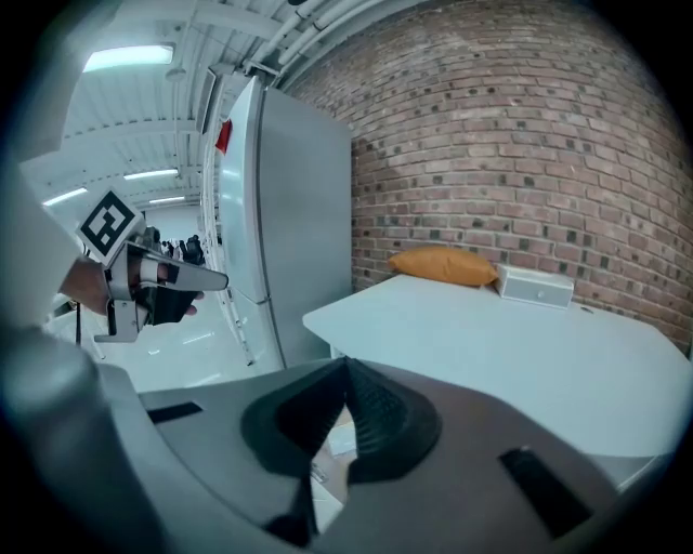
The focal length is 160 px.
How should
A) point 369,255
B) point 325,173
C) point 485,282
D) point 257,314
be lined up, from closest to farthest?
point 485,282
point 257,314
point 325,173
point 369,255

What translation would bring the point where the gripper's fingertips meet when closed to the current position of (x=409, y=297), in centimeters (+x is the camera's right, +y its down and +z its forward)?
(18.5, 0.3, 34.2)

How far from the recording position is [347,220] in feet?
2.752

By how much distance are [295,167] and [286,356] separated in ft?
2.639

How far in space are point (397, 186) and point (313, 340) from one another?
0.876 meters

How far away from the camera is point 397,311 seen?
0.378m

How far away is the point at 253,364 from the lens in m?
1.084

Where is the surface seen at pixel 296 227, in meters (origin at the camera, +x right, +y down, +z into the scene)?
(-0.202, -0.197, 0.612)

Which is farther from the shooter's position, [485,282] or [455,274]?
[455,274]

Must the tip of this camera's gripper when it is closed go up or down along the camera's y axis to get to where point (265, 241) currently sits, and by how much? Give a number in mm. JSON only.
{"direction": "up", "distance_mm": 178}

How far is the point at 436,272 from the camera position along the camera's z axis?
0.535m

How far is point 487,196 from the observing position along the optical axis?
0.473 metres

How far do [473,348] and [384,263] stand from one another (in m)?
0.663

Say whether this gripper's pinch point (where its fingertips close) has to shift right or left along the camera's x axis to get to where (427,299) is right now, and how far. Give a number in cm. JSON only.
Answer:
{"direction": "right", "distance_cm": 23.1}

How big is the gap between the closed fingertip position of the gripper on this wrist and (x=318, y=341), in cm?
80.0

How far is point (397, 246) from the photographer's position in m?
0.788

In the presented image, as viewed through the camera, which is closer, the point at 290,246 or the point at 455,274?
the point at 455,274

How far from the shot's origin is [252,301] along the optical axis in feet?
1.881

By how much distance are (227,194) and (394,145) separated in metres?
0.799

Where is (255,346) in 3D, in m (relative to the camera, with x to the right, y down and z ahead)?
(-0.528, 0.396, 0.820)

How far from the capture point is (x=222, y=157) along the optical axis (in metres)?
0.559

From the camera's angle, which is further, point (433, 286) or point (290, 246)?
point (290, 246)

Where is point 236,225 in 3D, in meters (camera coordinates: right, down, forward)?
(-0.412, -0.194, 0.525)

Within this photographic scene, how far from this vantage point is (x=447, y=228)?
61.2cm

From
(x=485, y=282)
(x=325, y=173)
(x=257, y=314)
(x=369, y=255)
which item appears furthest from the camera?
(x=369, y=255)

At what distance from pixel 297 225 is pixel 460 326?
0.623 metres

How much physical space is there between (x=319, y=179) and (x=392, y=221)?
1.304 feet
